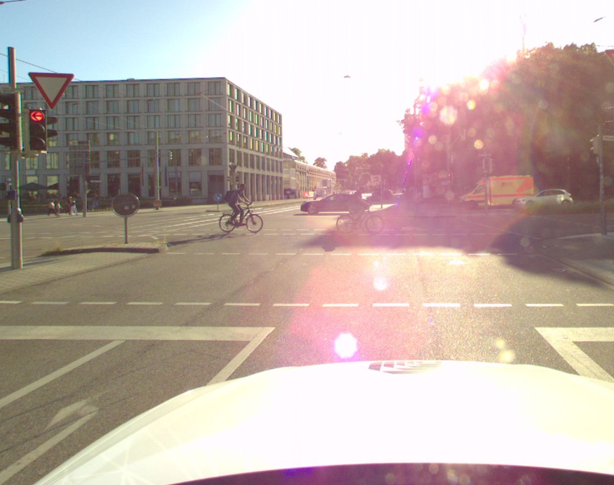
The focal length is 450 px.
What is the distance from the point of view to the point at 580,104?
122 feet

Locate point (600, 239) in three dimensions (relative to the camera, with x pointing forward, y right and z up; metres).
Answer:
(11.44, 8.27, 0.00)

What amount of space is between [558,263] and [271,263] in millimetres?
6252

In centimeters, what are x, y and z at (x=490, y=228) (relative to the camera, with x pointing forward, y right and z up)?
(1715, 740, 50)

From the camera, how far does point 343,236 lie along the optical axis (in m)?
15.8

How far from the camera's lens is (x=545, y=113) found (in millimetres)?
37811

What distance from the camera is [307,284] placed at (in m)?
7.90

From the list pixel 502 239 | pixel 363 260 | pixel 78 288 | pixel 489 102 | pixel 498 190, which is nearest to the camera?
pixel 78 288

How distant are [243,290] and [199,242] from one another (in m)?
7.81

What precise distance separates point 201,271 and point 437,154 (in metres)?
40.4

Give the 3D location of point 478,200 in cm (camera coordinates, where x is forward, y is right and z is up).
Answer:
(3508, 1416, 328)

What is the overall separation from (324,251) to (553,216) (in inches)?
575

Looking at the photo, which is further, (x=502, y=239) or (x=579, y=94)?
(x=579, y=94)

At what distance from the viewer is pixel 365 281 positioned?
7946 mm

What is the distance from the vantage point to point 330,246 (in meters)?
13.1

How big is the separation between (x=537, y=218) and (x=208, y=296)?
716 inches

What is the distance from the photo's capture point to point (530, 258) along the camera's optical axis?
9.80m

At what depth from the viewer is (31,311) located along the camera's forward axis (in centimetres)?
713

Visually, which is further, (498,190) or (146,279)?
(498,190)

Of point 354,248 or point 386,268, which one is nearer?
point 386,268

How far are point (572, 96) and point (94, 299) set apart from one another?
41416 mm

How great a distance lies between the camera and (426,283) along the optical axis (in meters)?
7.57

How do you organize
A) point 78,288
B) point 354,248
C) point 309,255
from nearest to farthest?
point 78,288, point 309,255, point 354,248
